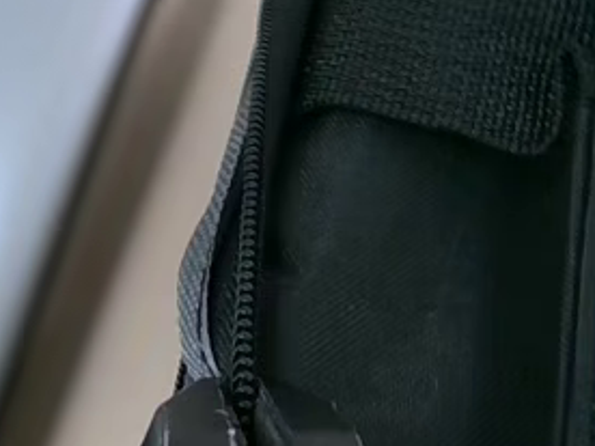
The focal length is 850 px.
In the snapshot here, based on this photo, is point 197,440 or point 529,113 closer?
point 197,440

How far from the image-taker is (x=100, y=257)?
0.166 m

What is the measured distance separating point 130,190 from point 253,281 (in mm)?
83

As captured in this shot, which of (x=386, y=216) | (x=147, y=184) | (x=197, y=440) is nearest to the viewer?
(x=197, y=440)

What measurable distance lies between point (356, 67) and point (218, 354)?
0.064m

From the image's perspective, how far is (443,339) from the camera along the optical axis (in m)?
0.117

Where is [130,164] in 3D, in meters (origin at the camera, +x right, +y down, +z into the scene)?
(-0.035, -0.012, 0.178)

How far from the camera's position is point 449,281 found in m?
0.121

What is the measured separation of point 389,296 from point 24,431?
7.3cm

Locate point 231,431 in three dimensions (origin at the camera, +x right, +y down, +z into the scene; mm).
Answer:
(-6, 19, 76)

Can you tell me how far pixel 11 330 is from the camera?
138mm

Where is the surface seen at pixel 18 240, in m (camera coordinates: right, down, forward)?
(-0.049, 0.003, 0.144)

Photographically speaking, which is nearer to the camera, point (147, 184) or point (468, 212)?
point (468, 212)

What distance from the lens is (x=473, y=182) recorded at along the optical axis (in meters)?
0.131

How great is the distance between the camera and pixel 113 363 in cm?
15.4

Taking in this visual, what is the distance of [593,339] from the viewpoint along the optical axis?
4.61 inches

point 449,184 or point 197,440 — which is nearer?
point 197,440

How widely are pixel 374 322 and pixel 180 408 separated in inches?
1.75

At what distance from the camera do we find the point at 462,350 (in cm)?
11.6

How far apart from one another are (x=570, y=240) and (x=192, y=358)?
0.187 feet

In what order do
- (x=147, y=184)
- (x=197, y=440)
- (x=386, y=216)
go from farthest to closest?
(x=147, y=184)
(x=386, y=216)
(x=197, y=440)

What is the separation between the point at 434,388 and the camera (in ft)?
0.372

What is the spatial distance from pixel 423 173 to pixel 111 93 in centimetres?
7.0
